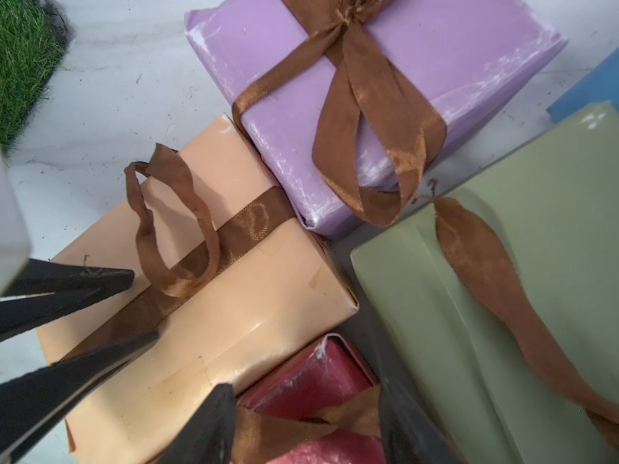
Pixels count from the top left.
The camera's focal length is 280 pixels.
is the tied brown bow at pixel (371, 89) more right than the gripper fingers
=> Yes
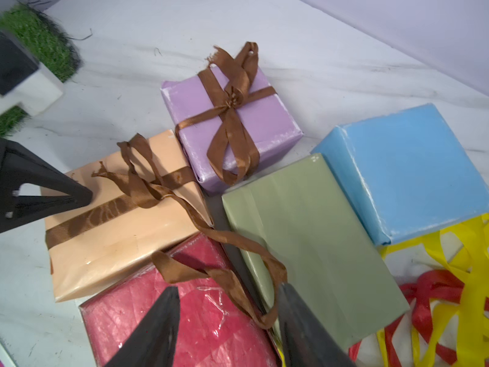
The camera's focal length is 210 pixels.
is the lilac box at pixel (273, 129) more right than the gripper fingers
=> Yes
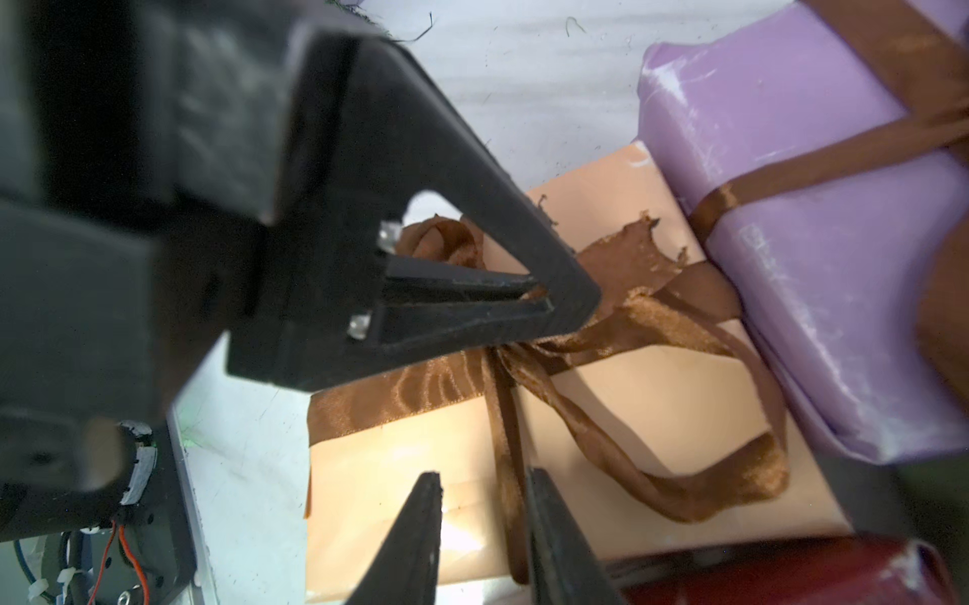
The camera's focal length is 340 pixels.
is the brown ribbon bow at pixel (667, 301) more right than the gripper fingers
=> Yes
